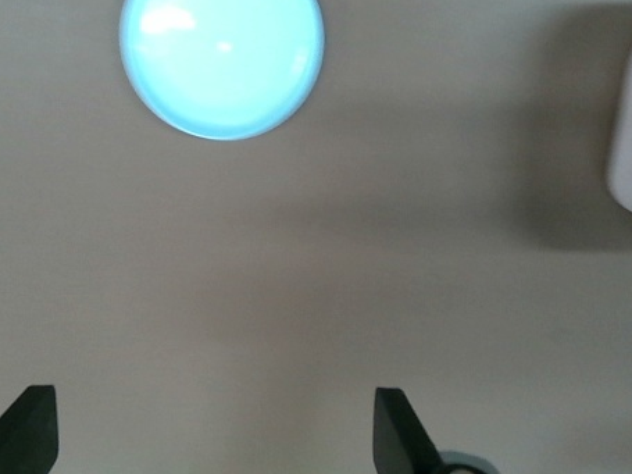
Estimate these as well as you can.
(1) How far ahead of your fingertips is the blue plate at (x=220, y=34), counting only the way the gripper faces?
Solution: 375 millimeters in the pointing direction.
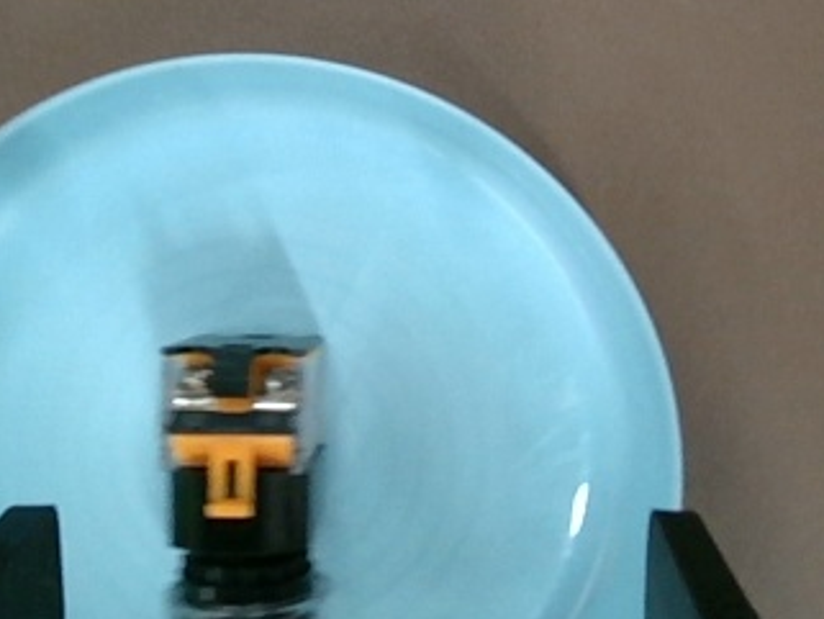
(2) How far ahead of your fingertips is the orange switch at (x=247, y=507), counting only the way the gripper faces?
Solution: 34 millimeters in the pointing direction.
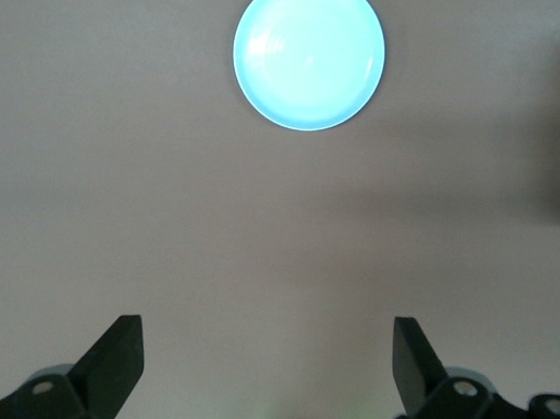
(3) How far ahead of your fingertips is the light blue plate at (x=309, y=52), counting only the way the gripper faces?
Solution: 389 millimeters in the pointing direction.
